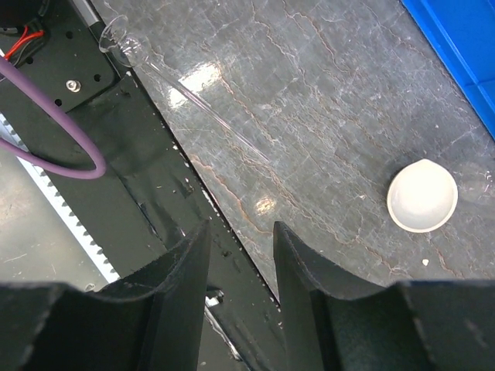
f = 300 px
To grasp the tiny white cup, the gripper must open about 2.6 inches.
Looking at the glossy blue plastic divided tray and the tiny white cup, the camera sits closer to the glossy blue plastic divided tray.
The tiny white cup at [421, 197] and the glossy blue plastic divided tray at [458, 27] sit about 5.6 inches from each other.
